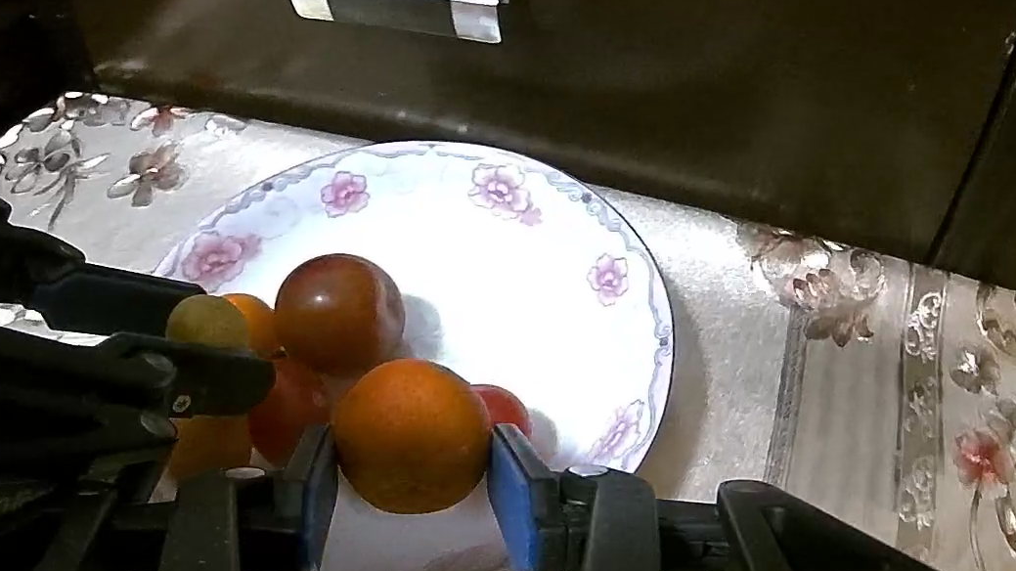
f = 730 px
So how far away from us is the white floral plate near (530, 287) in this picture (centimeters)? around 25.6 cm
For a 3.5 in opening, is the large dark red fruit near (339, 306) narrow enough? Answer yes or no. yes
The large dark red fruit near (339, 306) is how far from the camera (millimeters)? around 222 mm
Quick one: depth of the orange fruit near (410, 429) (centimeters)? around 13.1 cm
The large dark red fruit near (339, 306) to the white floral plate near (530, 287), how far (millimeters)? around 73 mm
